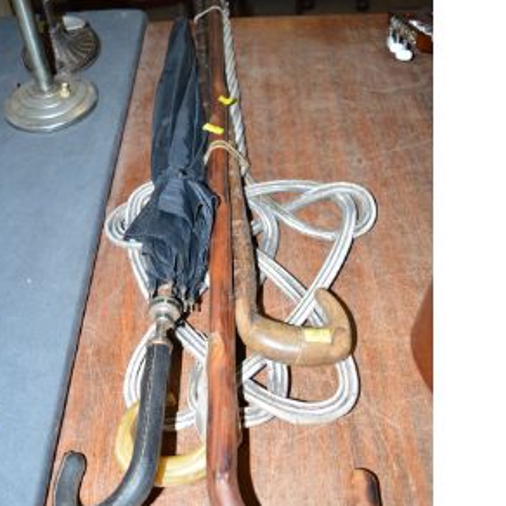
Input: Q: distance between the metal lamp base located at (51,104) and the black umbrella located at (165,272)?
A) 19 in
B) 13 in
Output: A)
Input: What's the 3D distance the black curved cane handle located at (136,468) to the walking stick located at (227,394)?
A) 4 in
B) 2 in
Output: A)
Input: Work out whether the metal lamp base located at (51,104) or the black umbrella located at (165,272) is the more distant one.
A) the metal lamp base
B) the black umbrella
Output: A)
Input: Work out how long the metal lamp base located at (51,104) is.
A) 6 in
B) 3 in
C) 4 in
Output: A)
